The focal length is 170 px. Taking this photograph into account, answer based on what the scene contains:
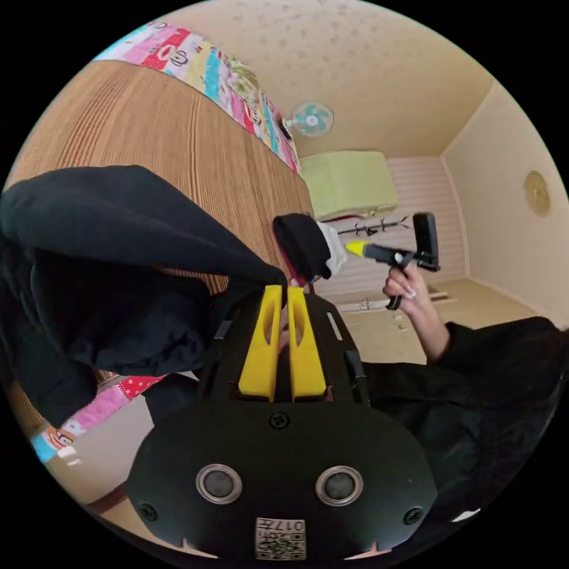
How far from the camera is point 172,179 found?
350 mm

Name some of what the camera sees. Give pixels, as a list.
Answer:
- brown ribbed mat (178,136)
- black pants (118,267)
- wall fan (311,118)

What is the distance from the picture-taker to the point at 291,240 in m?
0.945
